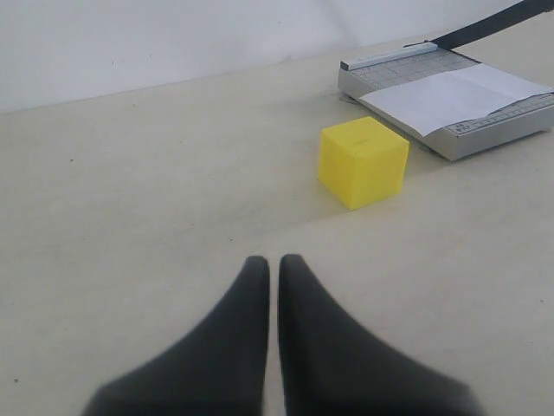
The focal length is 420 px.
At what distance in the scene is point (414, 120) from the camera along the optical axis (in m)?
0.466

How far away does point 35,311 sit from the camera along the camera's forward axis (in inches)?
12.40

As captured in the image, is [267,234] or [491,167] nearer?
[267,234]

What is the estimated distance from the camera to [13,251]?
0.364m

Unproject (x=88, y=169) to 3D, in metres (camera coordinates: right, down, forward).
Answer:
(-0.200, -0.022, 0.462)

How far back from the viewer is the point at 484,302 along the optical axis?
0.318 meters

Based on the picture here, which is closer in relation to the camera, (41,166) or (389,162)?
(389,162)

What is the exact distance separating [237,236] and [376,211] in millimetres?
136

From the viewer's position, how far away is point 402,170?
0.403 metres

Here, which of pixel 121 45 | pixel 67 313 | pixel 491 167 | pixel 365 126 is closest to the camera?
pixel 67 313

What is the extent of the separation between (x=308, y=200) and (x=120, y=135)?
10.21 inches

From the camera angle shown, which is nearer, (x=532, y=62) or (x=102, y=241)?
(x=102, y=241)

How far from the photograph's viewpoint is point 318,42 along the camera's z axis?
722mm

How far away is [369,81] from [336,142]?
20.6 cm

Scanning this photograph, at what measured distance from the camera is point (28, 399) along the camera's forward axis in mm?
262

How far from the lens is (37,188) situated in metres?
0.435

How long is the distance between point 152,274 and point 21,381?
110 mm

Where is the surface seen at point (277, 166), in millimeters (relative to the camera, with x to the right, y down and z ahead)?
(7, -25, 463)

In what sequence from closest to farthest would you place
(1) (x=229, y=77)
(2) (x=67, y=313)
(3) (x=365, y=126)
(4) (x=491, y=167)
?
(2) (x=67, y=313) → (3) (x=365, y=126) → (4) (x=491, y=167) → (1) (x=229, y=77)

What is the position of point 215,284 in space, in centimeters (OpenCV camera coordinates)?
(-4.4, 7.6, 33.2)

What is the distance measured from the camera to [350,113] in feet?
1.849

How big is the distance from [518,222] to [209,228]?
0.934ft

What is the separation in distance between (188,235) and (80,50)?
35.3 cm
